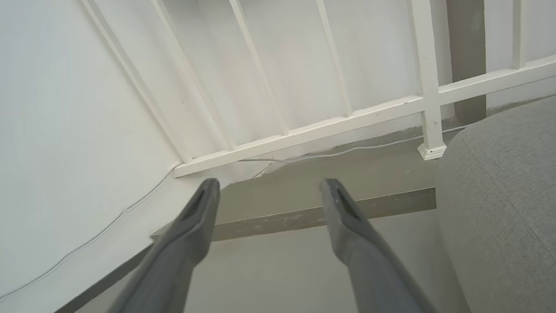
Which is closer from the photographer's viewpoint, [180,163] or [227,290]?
[227,290]

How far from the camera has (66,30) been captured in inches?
26.91

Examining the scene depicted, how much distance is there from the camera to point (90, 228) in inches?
32.20

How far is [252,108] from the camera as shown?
3.362 feet

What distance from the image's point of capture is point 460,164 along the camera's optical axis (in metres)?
0.37

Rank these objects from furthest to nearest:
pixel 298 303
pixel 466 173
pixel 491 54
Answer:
pixel 491 54, pixel 298 303, pixel 466 173

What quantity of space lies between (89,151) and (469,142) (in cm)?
95.8

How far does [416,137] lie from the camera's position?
84.3 centimetres

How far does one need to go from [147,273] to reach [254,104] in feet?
3.23

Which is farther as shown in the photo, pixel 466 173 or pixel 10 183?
pixel 10 183

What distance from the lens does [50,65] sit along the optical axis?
0.67m

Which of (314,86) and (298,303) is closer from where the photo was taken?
(298,303)

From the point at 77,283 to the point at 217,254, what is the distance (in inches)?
20.77

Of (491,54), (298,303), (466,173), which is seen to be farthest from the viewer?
(491,54)

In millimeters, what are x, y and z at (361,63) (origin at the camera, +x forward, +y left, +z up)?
(889, -281, 313)

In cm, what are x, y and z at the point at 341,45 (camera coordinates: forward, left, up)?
(86.9, -21.1, 36.6)

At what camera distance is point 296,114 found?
1.01 meters

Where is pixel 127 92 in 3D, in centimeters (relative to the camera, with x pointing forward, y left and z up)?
(79.9, 48.5, 20.8)

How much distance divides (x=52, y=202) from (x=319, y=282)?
83.3 cm

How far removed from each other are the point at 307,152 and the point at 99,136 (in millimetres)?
733

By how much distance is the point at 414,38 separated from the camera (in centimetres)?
62.6

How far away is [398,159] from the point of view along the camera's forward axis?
0.79m
